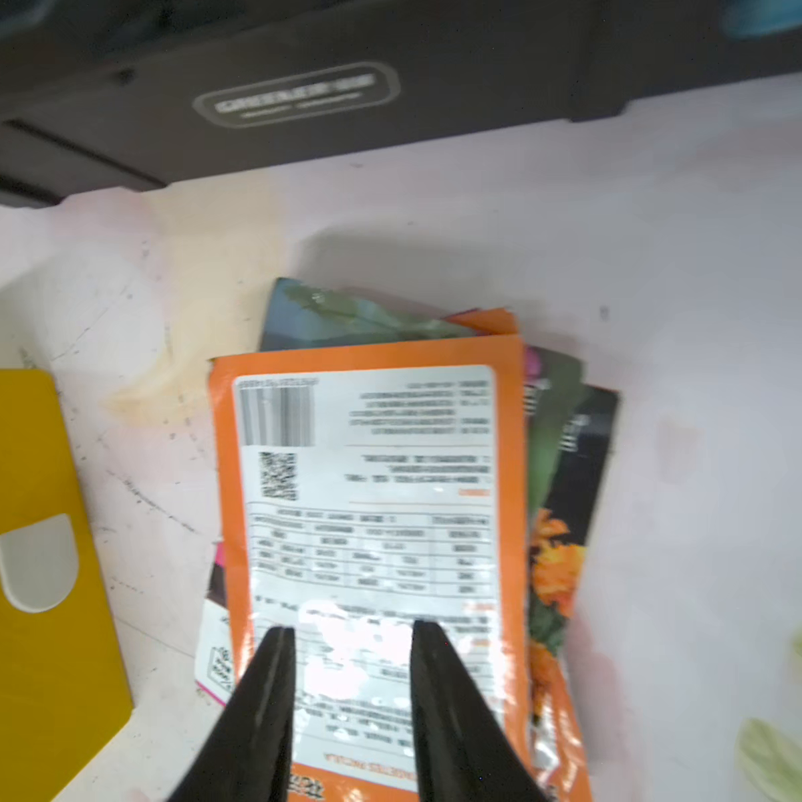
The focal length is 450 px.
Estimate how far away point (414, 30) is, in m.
0.103
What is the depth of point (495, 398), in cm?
14.3
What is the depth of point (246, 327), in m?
0.206
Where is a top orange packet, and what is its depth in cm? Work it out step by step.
Position in the image: (372, 486)
Endpoints: (226, 562), (526, 559)
Size in the image = √((526 - 226)² + (562 - 559)²) = 300 px
Real size ≈ 11.2 cm
Distance = focal length × real size / size in the image = 450 × 11.2 / 300 = 16.8 cm
